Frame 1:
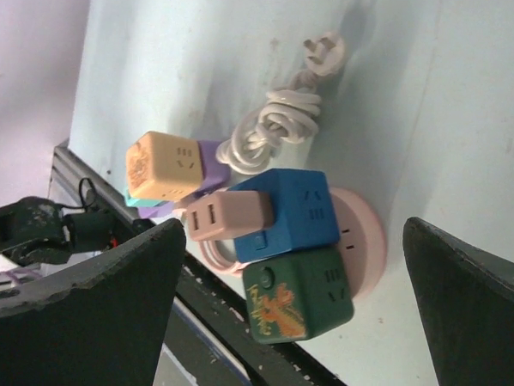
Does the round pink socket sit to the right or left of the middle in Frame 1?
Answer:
Right.
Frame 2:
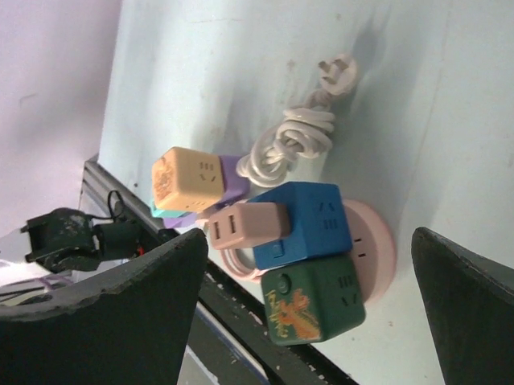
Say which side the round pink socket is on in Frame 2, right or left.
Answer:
Right.
